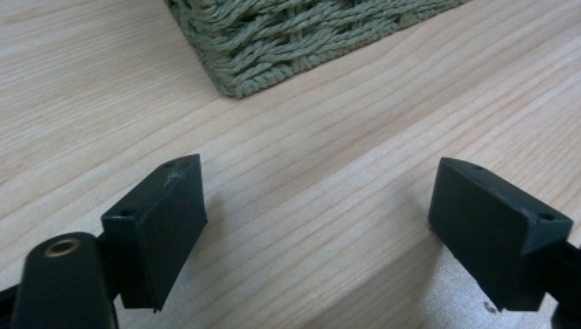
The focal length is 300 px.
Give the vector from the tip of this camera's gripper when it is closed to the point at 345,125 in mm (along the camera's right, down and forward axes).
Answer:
(13, -23, 5)

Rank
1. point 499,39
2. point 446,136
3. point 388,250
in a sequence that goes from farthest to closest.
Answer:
point 499,39 → point 446,136 → point 388,250

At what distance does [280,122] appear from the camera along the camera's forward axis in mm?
120

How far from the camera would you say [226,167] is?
110mm

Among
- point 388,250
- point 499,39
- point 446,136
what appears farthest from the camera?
point 499,39

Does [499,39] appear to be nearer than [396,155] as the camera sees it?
No

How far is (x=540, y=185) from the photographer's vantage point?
0.352ft

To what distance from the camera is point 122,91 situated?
12.7 centimetres

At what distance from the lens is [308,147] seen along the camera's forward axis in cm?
11.4

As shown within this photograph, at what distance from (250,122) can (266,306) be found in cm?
6.7

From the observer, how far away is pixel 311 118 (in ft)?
0.395

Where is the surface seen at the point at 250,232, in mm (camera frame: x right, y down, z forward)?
(-14, 23, 99)

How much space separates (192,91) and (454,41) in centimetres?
12.4

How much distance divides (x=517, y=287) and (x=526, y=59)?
12.2cm

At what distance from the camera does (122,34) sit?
143 mm

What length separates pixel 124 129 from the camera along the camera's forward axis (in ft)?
0.388

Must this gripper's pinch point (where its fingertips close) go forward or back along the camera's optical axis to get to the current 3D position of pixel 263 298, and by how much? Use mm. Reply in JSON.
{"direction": "back", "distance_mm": 23}

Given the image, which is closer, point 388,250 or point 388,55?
point 388,250

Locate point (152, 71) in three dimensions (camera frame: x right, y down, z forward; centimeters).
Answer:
(-6.1, -4.1, 13.2)

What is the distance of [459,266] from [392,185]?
0.108 ft

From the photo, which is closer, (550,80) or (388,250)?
(388,250)

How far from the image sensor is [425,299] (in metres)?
0.090

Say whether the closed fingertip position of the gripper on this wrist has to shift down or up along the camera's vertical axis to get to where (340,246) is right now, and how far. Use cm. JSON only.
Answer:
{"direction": "down", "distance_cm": 1.9}

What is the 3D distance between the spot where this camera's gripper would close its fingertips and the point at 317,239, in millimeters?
23

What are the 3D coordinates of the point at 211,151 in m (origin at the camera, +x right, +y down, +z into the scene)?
(-0.030, -0.005, 0.113)

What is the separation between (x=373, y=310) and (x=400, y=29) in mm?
125

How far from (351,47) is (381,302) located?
10.4cm
